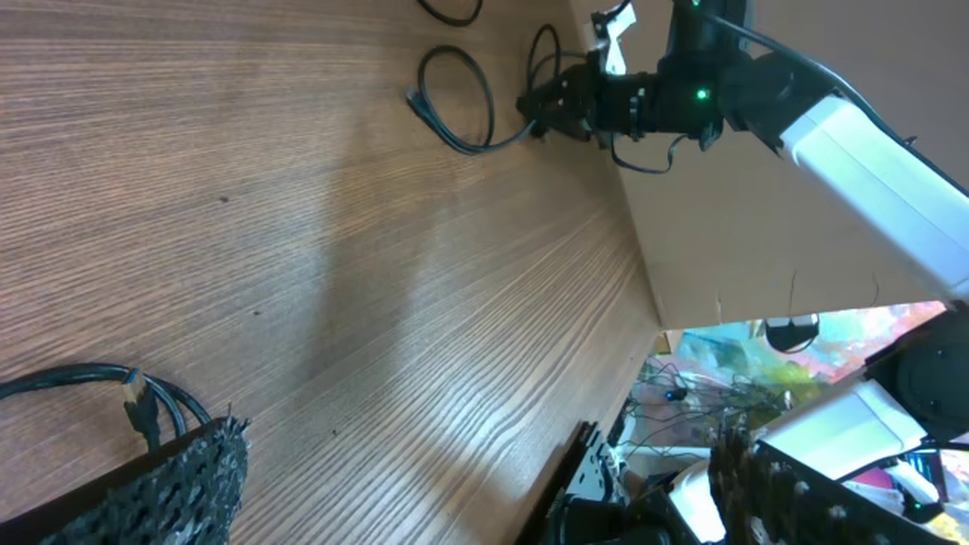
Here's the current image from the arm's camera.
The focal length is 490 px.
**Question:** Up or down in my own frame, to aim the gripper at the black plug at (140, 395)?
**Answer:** Down.

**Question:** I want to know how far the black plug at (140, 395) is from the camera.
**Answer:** Approximately 234mm.

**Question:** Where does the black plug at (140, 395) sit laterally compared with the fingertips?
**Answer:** 166mm to the left.

